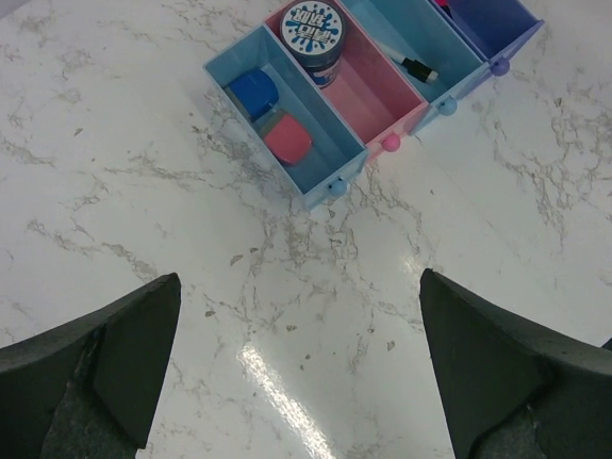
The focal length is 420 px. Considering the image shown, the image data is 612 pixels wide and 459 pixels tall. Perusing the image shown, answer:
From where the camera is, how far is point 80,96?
0.465m

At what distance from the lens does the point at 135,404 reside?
0.361ft

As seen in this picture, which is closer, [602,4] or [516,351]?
[516,351]

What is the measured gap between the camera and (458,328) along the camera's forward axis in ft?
0.369

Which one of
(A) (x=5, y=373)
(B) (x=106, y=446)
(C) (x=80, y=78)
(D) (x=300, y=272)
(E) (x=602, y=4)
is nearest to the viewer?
(A) (x=5, y=373)

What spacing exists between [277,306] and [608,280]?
0.357 metres

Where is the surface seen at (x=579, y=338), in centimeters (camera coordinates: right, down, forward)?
(28.8, 11.5, 43.7)

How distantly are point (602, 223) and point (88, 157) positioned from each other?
571 millimetres

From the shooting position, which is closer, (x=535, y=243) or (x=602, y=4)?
(x=535, y=243)

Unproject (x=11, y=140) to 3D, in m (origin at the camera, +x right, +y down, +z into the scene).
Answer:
(-0.327, -0.099, 0.455)

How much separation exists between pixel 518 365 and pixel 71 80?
1.745 feet

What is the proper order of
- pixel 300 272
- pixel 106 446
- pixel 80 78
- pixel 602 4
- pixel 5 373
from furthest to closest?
pixel 602 4 → pixel 80 78 → pixel 300 272 → pixel 106 446 → pixel 5 373

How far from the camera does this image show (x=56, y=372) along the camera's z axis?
7.5 cm

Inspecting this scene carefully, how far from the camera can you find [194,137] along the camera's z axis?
0.461m

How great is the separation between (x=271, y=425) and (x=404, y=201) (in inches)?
10.61

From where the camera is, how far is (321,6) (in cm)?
40.7

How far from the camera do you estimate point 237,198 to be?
0.451 metres

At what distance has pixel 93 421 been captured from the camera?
0.289ft

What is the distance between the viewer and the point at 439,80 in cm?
47.6

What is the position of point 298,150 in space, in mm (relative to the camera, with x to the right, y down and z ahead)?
(-8, -82, 435)

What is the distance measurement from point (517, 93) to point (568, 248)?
0.185 meters

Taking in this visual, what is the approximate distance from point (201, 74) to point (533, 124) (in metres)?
0.383

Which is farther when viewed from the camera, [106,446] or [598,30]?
[598,30]
